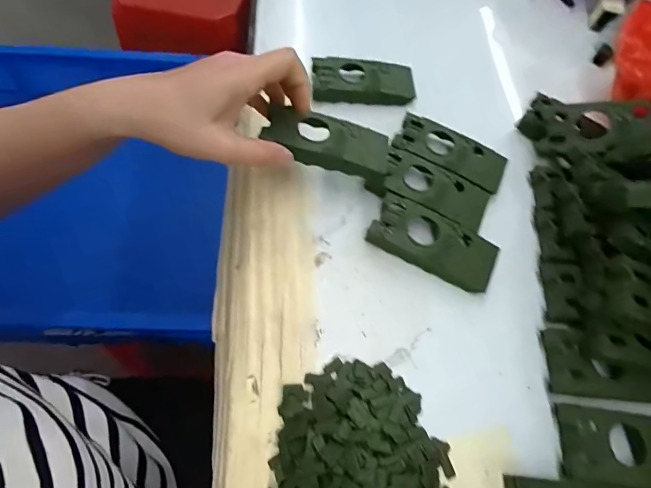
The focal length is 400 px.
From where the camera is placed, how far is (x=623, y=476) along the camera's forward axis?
0.258 m

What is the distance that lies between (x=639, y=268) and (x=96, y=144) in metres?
0.393

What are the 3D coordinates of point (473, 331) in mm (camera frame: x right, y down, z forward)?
(115, 68, 310)

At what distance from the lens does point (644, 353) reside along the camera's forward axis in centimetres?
27.3

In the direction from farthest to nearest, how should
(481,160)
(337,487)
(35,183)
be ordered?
(481,160), (35,183), (337,487)

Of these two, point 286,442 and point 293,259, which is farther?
point 293,259

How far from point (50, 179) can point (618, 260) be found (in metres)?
0.430

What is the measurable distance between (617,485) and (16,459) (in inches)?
13.72

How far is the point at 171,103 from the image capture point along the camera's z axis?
25.9cm

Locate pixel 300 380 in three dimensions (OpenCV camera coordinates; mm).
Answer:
(-18, 97, 282)

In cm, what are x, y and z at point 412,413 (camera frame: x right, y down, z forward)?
(6.1, 11.8, 27.7)

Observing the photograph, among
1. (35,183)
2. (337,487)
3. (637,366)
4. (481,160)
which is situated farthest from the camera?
(481,160)

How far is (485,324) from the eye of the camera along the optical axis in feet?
1.031

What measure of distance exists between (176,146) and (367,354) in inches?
7.94

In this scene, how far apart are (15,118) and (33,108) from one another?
0.019m

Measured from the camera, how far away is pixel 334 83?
0.391m

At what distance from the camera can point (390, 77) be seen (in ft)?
1.324

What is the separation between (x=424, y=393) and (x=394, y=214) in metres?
0.140

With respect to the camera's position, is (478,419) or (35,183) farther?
(35,183)

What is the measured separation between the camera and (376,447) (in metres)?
0.252

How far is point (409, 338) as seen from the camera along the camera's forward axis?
1.001 feet

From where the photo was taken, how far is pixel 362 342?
11.88 inches

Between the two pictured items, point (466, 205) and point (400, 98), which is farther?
point (400, 98)
